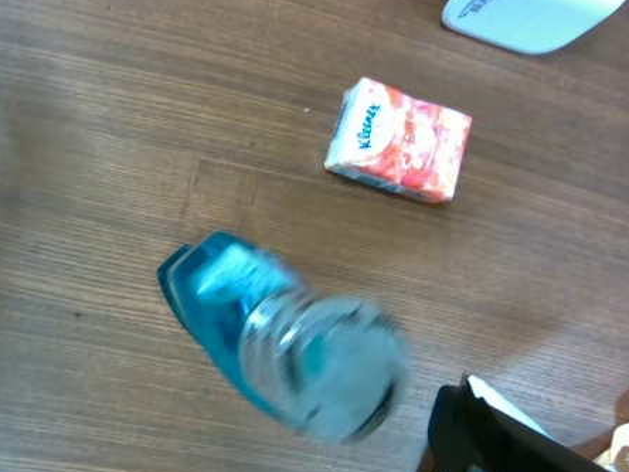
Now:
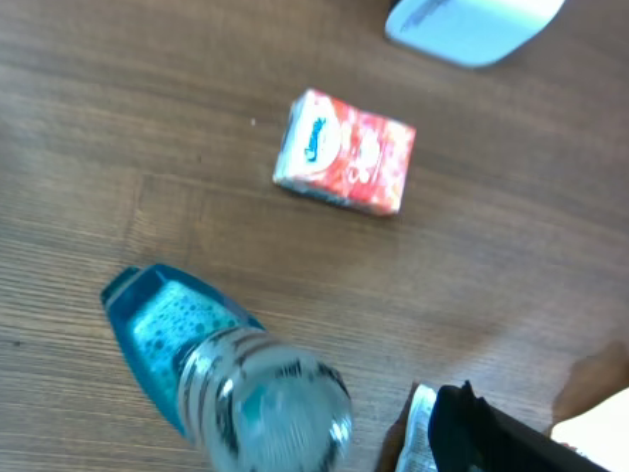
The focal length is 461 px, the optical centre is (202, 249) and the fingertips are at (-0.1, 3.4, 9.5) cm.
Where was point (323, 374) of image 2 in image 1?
[381, 326]
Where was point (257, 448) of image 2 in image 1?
[316, 386]
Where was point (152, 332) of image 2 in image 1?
[214, 293]
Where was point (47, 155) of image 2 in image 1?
[109, 138]
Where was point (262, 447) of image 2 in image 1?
[322, 386]
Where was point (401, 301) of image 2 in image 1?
[452, 290]
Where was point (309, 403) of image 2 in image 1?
[367, 351]
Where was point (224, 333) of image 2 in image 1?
[283, 292]
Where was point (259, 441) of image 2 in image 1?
[319, 381]
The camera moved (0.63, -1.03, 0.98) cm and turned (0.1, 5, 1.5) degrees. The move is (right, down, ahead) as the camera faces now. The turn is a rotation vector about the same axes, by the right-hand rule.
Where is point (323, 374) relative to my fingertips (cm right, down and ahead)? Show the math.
In image 1: (381, 326)
Lens distortion: small
Corrected for the turn = (381, 326) rotated by (-0.1, -5, -1.5) degrees = (338, 320)
Disparity in y = 320 - 374 = -54 px
Pixels from centre = 320 - 249 = 71 px
Depth = (focal length * move down - pixels from centre * move ahead) / disparity = (461 * (-1.03) - 71 * 0.98) / (-54) = (-474.83 - 69.58) / (-54) = -544.41 / (-54) = 10.1 cm
Right of the camera = (x - centre x) * depth / focal length = (323 - 202) * 10.1 / 461 = 2.7 cm
Down from the camera = (y - centre y) * depth / focal length = (374 - 249) * 10.1 / 461 = 2.7 cm
From the fingertips = (right, down, depth) - fingertips = (2.7, 2.7, 10.1) - (-0.1, 3.4, 9.5) = (2.8, -0.7, 0.6) cm
Between the fingers? maybe
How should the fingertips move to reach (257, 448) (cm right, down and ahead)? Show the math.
In image 1: (316, 386)
Lens distortion: small
Corrected for the turn = (316, 386) rotated by (-0.1, -5, -1.5) degrees = (278, 382)
Disparity in y = 382 - 448 = -66 px
Pixels from centre = 382 - 249 = 133 px
Depth = (focal length * move down - pixels from centre * move ahead) / disparity = (461 * (-1.03) - 133 * 0.98) / (-66) = (-474.83 - 130.34) / (-66) = -605.17 / (-66) = 9.2 cm
Right of the camera = (x - centre x) * depth / focal length = (257 - 202) * 9.2 / 461 = 1.1 cm
Down from the camera = (y - centre y) * depth / focal length = (448 - 249) * 9.2 / 461 = 4.0 cm
From the fingertips = (right, down, depth) - fingertips = (1.1, 4.0, 9.2) - (-0.1, 3.4, 9.5) = (1.2, 0.6, -0.3) cm
Between the fingers? yes
